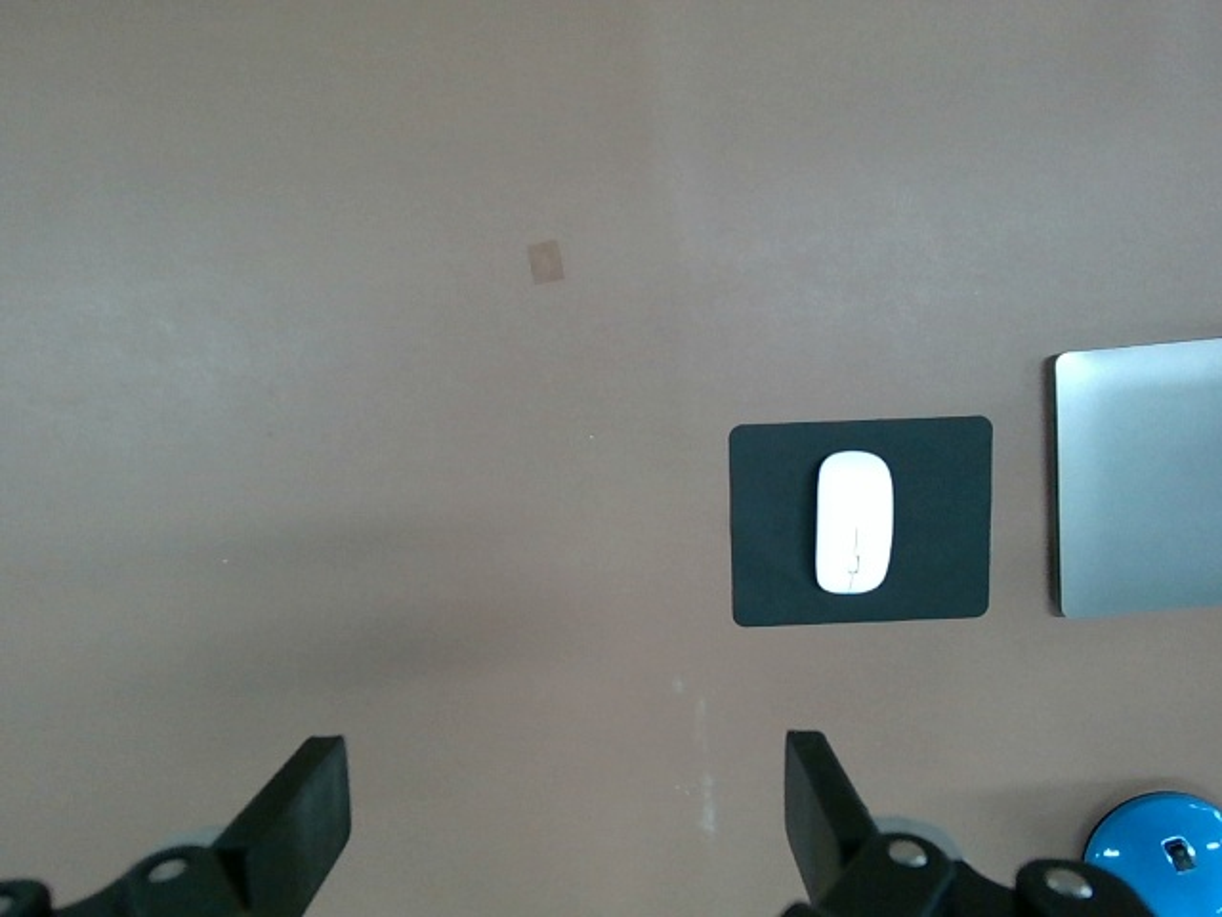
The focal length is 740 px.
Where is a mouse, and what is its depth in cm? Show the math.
Position in the image: (854, 495)
Edges: (854, 451), (854, 593)
Span in the image = 593 - 451 = 142 px
Physical span ~ 11.1 cm
Depth = focal length * physical span / span in the image = 740 * 11.1 / 142 = 57.8 cm
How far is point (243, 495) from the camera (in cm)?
58.1
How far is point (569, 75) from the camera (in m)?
0.543
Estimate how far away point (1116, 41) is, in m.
0.542
